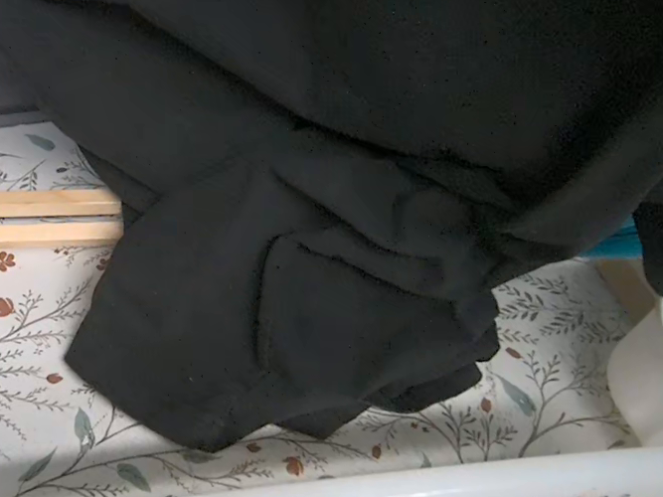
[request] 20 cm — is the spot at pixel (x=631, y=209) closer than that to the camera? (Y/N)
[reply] N
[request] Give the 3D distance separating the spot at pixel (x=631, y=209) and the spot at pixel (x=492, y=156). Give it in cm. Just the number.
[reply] 7
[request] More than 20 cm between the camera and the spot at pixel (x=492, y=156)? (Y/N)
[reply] Y
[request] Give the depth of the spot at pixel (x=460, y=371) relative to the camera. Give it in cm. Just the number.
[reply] 45
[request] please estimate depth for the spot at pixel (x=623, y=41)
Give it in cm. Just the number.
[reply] 33
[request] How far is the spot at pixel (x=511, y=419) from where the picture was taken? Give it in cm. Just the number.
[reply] 47
